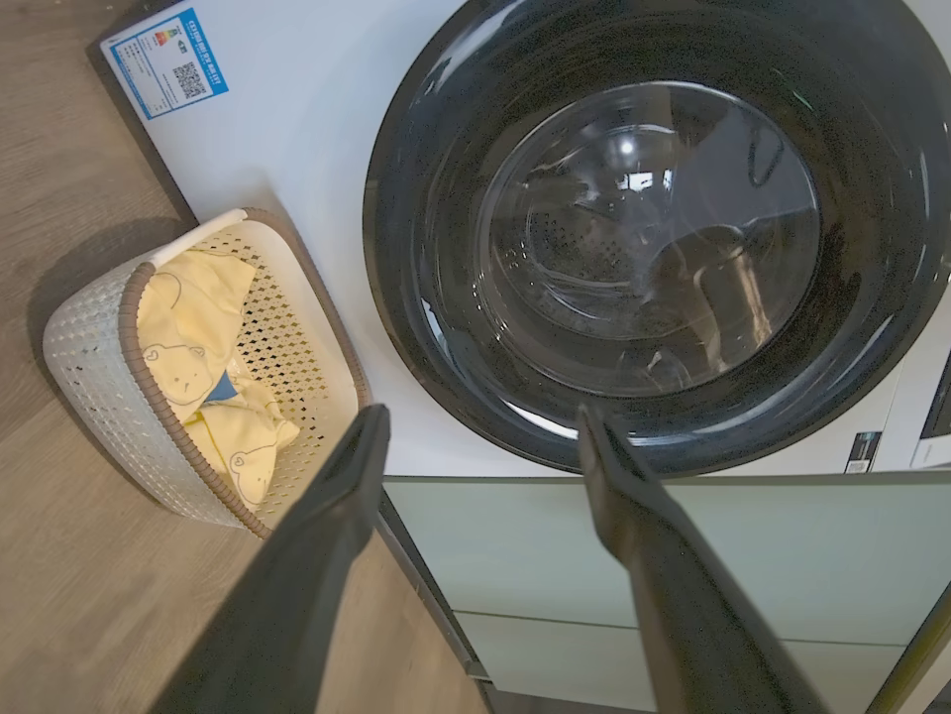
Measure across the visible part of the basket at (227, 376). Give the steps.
Physical span ≈ 25.3 cm
Edge pixels: (111, 454), (332, 307)
Span in pixels = √((332 - 111)² + (454 - 307)²) = 265 px
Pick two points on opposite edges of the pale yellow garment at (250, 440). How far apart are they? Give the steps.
Physical span ≈ 9.4 cm
Edge pixels: (211, 401), (275, 465)
Span in pixels = √((275 - 211)² + (465 - 401)²) = 91 px
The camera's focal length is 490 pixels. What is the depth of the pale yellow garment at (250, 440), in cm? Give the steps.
Distance = focal length × physical span / span in pixels = 490 × 9.4 / 91 = 50.6 cm
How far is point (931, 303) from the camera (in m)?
0.387
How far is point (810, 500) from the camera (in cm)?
56.7
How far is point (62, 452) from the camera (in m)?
0.420
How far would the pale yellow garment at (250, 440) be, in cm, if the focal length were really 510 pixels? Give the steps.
Distance = focal length × physical span / span in pixels = 510 × 9.4 / 91 = 52.7 cm
